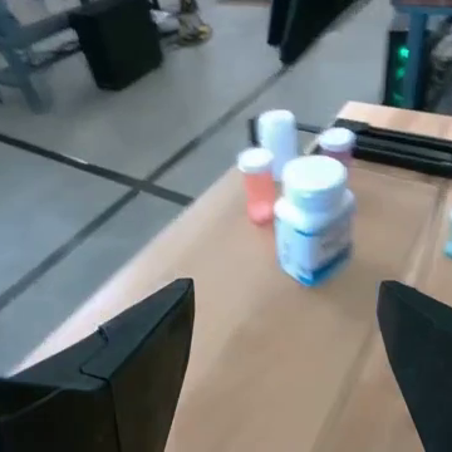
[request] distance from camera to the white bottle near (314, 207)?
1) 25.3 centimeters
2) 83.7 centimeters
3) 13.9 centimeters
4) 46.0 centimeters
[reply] 1)
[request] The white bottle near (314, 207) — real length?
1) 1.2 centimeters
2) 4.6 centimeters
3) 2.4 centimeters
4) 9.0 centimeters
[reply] 4)
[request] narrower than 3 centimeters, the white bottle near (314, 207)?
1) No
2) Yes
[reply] 1)
